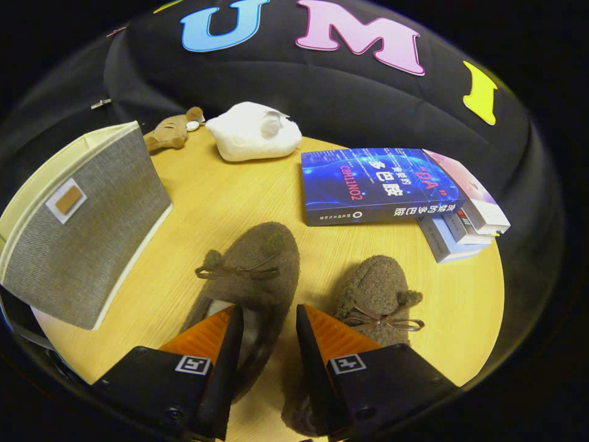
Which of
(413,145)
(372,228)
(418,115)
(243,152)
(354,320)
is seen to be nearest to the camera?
(354,320)

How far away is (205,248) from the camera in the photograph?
0.829ft

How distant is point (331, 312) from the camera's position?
205 mm

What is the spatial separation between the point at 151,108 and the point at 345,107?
2.607ft

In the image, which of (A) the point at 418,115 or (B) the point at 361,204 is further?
(A) the point at 418,115

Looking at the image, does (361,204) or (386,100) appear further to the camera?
(386,100)

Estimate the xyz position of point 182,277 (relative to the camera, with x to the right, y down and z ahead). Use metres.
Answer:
(-0.141, 0.083, 0.218)

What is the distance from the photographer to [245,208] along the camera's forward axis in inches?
12.15

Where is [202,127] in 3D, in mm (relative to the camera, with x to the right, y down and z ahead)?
(-288, -352, 538)

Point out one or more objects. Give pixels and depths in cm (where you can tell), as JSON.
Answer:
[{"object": "round wooden table", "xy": [218, 196], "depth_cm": 32.4}, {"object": "grey fabric storage box", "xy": [83, 230]}, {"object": "small plush toy", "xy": [172, 132], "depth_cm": 41.2}, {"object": "white crumpled cloth", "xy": [255, 132], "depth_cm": 32.3}]

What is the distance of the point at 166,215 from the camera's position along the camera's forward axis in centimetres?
28.0

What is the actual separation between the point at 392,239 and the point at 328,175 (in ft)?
0.502

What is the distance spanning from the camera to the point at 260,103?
518mm

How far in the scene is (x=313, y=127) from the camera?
54.1cm

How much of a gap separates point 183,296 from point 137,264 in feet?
0.313

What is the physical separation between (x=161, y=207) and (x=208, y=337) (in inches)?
10.09

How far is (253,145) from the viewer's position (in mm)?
339

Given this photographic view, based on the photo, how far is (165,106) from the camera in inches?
22.96
